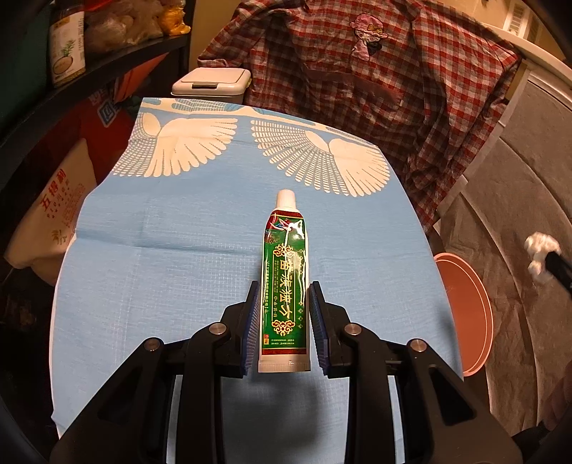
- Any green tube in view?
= Yes
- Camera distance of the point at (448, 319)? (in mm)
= 209
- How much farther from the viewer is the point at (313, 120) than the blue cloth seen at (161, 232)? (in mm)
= 486
